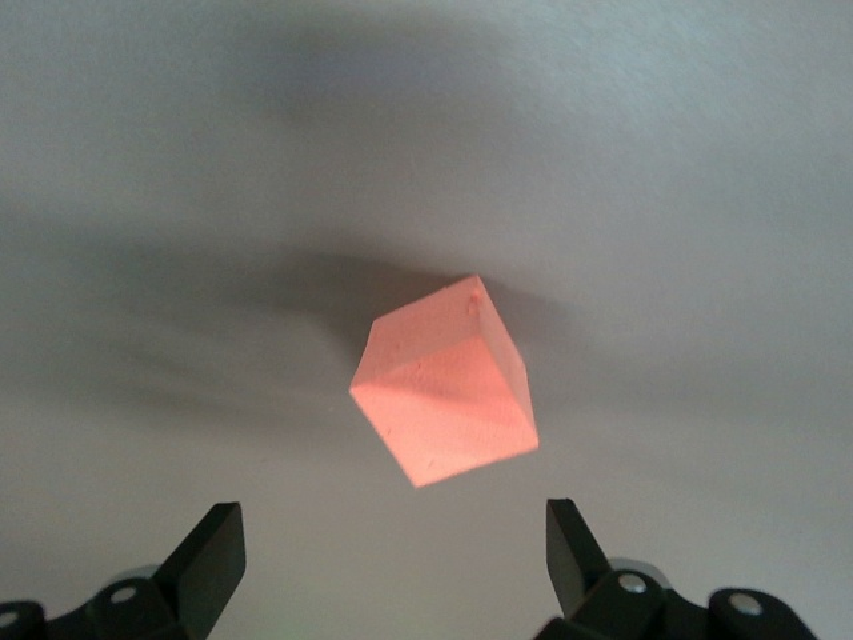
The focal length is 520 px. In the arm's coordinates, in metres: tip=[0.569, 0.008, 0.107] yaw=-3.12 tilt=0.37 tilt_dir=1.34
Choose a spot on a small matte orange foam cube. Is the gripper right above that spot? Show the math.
Small matte orange foam cube: pixel (440, 383)
Where the gripper would land: (414, 407)
Error right in the image ≈ 0.010 m
Error up in the image ≈ 0.012 m
Image right, in the arm's axes = (cos(yaw), sin(yaw)) = (cos(-3.12), sin(-3.12)) = (-1.000, -0.022)
Image up, in the arm's axes = (-sin(yaw), cos(yaw)) = (0.022, -1.000)
Move = error right × image right + error up × image up = 0.010 × (-1.000, -0.022) + 0.012 × (0.022, -1.000) = (-0.010, -0.012) m
Goal = tip + move = (0.569, 0.008) + (-0.010, -0.012) = (0.559, -0.004) m
Distance to move = √((-0.010)² + (-0.012)²) = 0.016 m
Lined up (within 0.02 m)? 0.016 < 0.02, so yes
